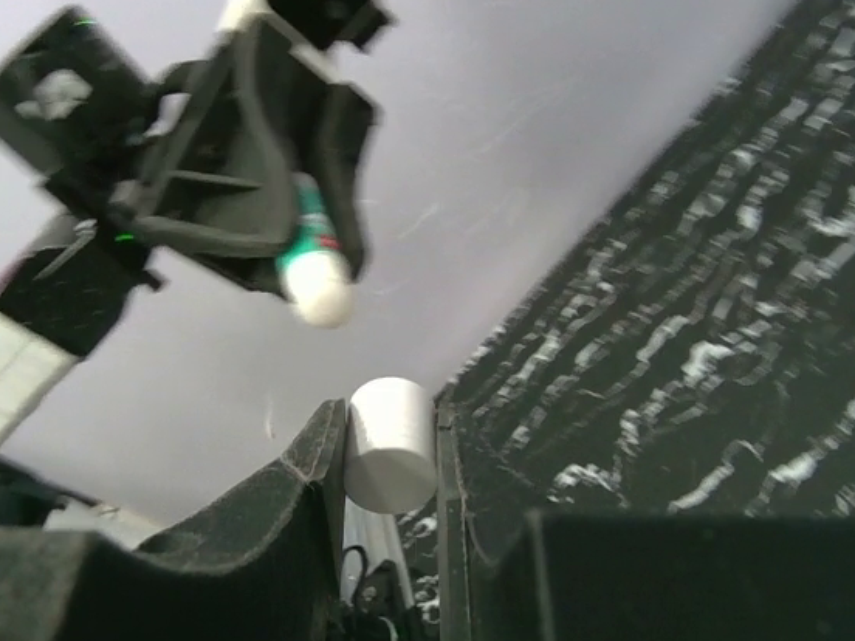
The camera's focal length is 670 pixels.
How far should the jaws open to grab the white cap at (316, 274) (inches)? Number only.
0.8
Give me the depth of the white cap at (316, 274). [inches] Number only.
7.9
